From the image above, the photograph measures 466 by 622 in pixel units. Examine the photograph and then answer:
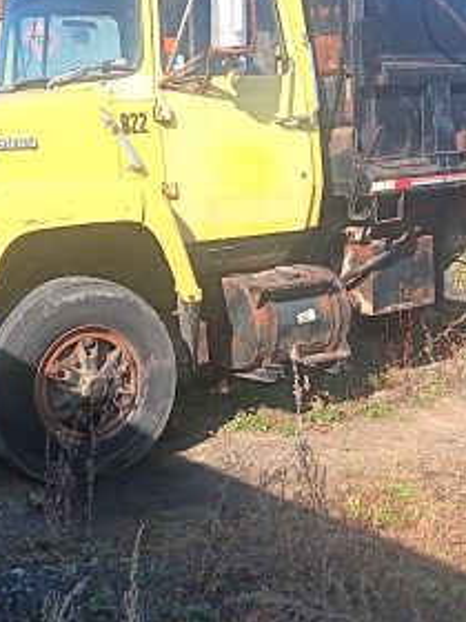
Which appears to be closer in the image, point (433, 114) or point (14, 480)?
point (14, 480)

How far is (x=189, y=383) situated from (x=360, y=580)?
3.68 m

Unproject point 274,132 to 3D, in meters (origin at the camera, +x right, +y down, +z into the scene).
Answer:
(0.24, -1.06, 6.39)

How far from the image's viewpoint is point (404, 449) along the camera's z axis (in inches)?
241

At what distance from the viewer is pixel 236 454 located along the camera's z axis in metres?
6.14

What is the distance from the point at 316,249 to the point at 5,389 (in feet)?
8.35

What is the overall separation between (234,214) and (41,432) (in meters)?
1.77

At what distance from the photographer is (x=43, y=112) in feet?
17.8

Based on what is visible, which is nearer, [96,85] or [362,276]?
[96,85]

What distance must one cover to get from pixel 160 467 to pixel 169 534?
1.12 meters

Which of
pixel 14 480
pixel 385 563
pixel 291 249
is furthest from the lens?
pixel 291 249

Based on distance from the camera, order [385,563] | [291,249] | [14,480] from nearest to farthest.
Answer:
[385,563] < [14,480] < [291,249]

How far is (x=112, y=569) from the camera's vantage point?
14.1 feet

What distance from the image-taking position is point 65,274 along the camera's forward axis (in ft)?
19.1

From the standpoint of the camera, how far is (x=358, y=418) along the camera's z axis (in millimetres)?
6800

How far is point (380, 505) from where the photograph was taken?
4.98 m

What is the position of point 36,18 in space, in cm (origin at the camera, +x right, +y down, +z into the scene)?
(-118, -175, 639)

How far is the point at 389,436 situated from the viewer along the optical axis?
6.41 metres

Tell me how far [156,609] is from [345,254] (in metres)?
3.65

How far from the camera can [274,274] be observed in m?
6.53

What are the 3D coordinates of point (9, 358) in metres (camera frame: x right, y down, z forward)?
(-1.12, 0.24, 5.28)

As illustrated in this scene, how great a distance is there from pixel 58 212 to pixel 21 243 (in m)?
0.26
